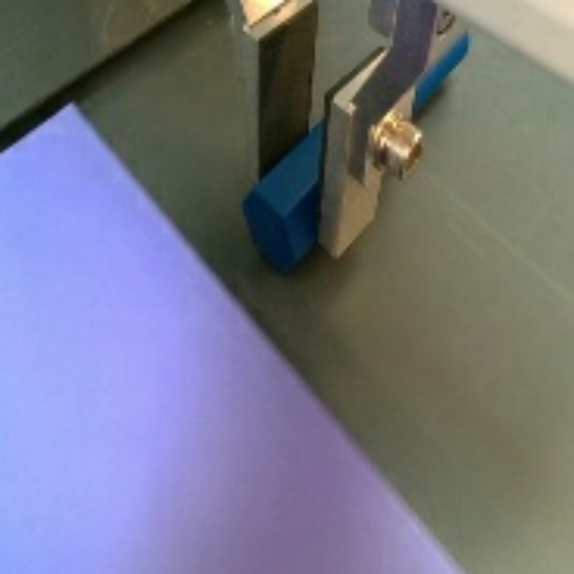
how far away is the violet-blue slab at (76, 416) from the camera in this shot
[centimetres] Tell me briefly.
That's 7.2cm.
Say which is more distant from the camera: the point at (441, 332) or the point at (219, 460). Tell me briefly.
The more distant is the point at (441, 332).
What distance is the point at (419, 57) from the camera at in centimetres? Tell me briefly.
It's 10.6cm away.
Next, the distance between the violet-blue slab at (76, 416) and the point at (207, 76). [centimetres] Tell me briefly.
Estimated: 14.1cm.
